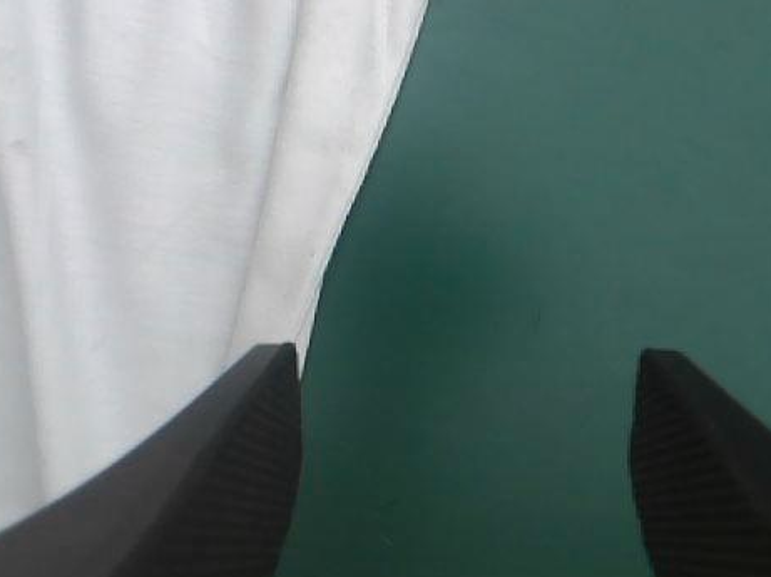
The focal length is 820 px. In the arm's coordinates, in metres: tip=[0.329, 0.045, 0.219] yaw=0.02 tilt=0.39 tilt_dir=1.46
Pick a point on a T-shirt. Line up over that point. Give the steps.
T-shirt: at (144, 129)
Where the gripper would land: (436, 304)
Offset right in the image ≈ -0.088 m
Offset up in the image ≈ 0.051 m
Image right, in the arm's axes = (cos(yaw), sin(yaw)) = (cos(0.02), sin(0.02)) = (1.000, 0.020)
Image up, in the arm's axes = (-sin(yaw), cos(yaw)) = (-0.020, 1.000)
Move = offset right × image right + offset up × image up = -0.088 × (1.000, 0.020) + 0.051 × (-0.020, 1.000) = (-0.089, 0.049) m
New position = tip + move = (0.329, 0.045) + (-0.089, 0.049) = (0.240, 0.094) m
Length of the move = √((-0.089)² + 0.049²) = 0.102 m
Lined up to begin with (within 0.02 m)? 0.102 ≥ 0.02, so no
